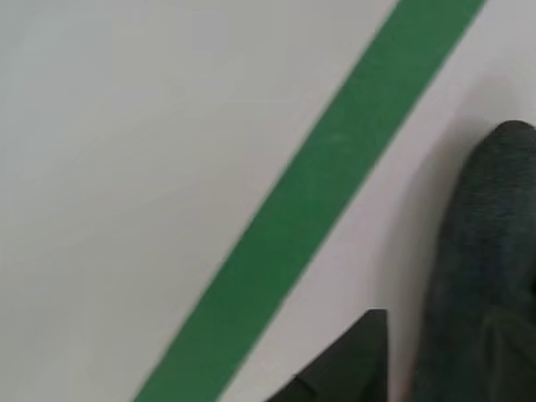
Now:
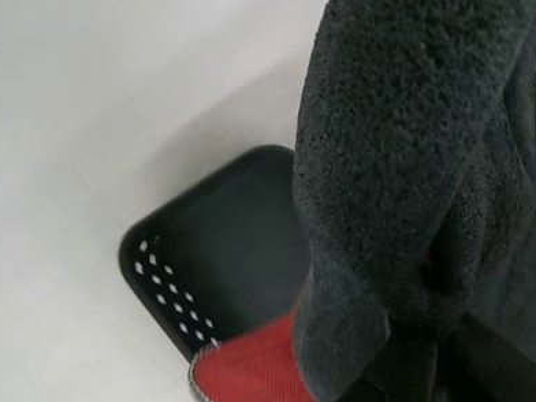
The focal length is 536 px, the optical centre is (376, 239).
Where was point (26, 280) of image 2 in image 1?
out of view
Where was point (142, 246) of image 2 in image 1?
out of view
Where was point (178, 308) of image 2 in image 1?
out of view
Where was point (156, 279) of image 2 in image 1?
out of view
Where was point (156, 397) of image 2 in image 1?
out of view
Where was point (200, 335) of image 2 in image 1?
out of view
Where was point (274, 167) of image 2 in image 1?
out of view
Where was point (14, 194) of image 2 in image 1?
out of view
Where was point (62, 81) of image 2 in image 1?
out of view
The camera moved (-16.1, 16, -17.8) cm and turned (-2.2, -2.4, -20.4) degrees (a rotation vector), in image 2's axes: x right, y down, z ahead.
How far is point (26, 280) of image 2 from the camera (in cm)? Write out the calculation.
Same point in image 1: out of view, so can't triangulate
Depth by eye ≈ 39.3 cm
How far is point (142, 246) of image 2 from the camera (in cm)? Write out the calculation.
Same point in image 1: out of view, so can't triangulate
Depth by eye ≈ 35.4 cm
